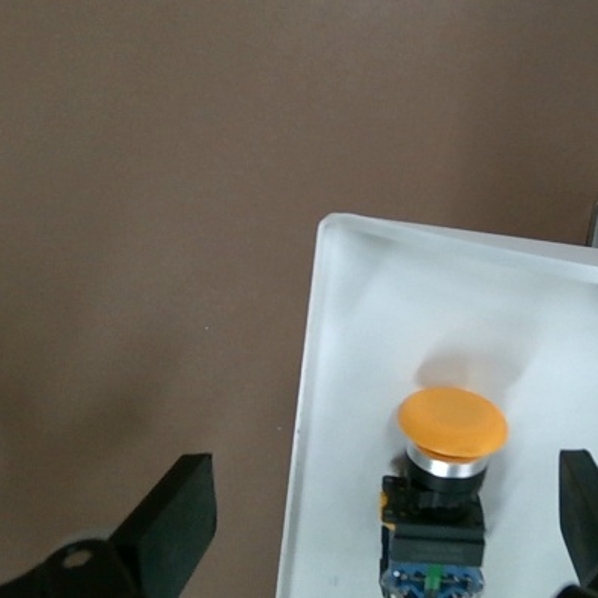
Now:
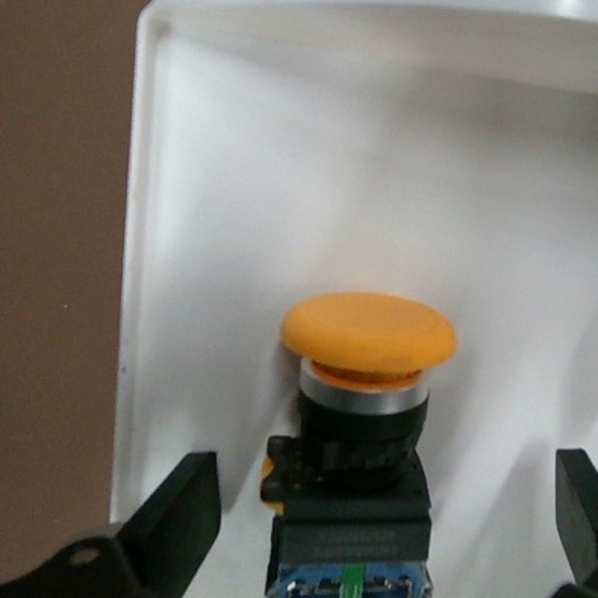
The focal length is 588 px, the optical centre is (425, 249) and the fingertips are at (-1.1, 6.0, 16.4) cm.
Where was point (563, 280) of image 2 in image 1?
[587, 380]
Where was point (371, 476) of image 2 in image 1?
[449, 512]
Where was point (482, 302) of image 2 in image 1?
[528, 393]
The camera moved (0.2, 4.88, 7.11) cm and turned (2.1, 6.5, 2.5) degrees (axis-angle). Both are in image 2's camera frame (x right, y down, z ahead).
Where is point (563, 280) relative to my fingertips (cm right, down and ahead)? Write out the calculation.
In image 1: (587, 380)
Lens distortion: small
Without the rotation = (587, 380) rotated by (-2.1, -6.5, -2.5) degrees = (524, 394)
Disparity in y = 394 − 280 = 114 px
Pixels from centre = 394 − 249 = 145 px
Depth = (focal length × move down − pixels from centre × move ahead) ÷ disparity = (588 × 4.88 − 145 × 7.11) ÷ 114 = (2869.44 − 1030.95) ÷ 114 = 1838.49 ÷ 114 = 16.1 cm
Right of the camera = (x − centre x) × depth ÷ focal length = (563 − 425) × 16.1 ÷ 588 = 3.8 cm
Down from the camera = (y − centre y) × depth ÷ focal length = (280 − 249) × 16.1 ÷ 588 = 0.8 cm
Offset = (right, down, depth) − fingertips = (3.8, 0.8, 16.1) − (-1.1, 6.0, 16.4) = (4.9, -5.2, -0.3) cm
Would closing now pinch that exact spot? no
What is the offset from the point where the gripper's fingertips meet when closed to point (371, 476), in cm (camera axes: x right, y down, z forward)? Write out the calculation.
In image 1: (449, 512)
Lens distortion: small
Without the rotation = (449, 512) rotated by (-2.1, -6.5, -2.5) degrees = (394, 539)
Disparity in y = 539 − 476 = 63 px
Pixels from centre = 539 − 249 = 290 px
Depth = (focal length × move down − pixels from centre × move ahead) ÷ disparity = (588 × 4.88 − 290 × 7.11) ÷ 63 = (2869.44 − 2061.9) ÷ 63 = 807.54 ÷ 63 = 12.8 cm
Right of the camera = (x − centre x) × depth ÷ focal length = (371 − 425) × 12.8 ÷ 588 = -1.2 cm
Down from the camera = (y − centre y) × depth ÷ focal length = (476 − 249) × 12.8 ÷ 588 = 4.9 cm
Offset = (right, down, depth) − fingertips = (-1.2, 4.9, 12.8) − (-1.1, 6.0, 16.4) = (-0.1, -1.1, -3.6) cm
Would closing now pinch that exact spot? maybe
